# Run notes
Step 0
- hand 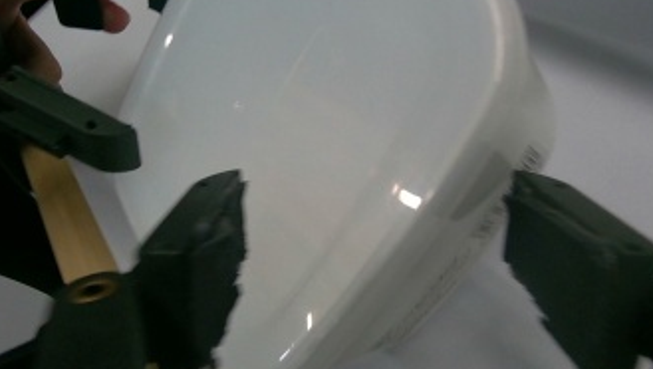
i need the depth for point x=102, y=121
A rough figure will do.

The distance from the camera to point x=102, y=121 comes out to 0.13 m.

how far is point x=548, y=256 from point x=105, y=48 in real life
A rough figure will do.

The distance of point x=105, y=48 from point x=548, y=256 is about 0.33 m.

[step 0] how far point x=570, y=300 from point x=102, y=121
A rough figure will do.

The direct distance between point x=570, y=300 and point x=102, y=121 works out to 0.13 m.

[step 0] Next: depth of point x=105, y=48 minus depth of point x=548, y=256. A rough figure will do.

Measured from the camera, point x=105, y=48 sits behind point x=548, y=256 by 0.24 m.

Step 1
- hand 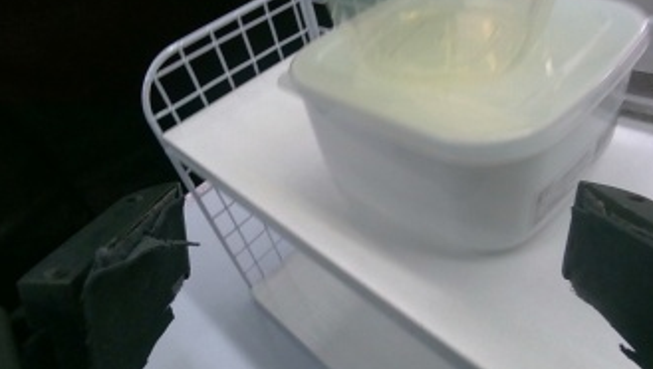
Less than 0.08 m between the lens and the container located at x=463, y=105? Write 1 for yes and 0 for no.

0

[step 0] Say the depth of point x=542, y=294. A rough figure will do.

As far as I can tell, point x=542, y=294 is 0.08 m from the camera.

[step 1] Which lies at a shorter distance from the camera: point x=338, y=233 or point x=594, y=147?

Between point x=338, y=233 and point x=594, y=147, the lens is nearest to point x=594, y=147.

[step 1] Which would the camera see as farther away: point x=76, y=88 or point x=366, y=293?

Seen from the camera, of point x=76, y=88 and point x=366, y=293 the further one is point x=76, y=88.

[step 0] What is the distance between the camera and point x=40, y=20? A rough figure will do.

The depth of point x=40, y=20 is 0.39 m.

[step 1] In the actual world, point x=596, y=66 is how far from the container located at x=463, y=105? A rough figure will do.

A straight line from point x=596, y=66 to the container located at x=463, y=105 would be 0.05 m long.

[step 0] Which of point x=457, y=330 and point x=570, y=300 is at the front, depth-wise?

Of the two, point x=457, y=330 and point x=570, y=300, the one nearest the camera is point x=570, y=300.

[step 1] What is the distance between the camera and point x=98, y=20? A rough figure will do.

The depth of point x=98, y=20 is 1.05 m.

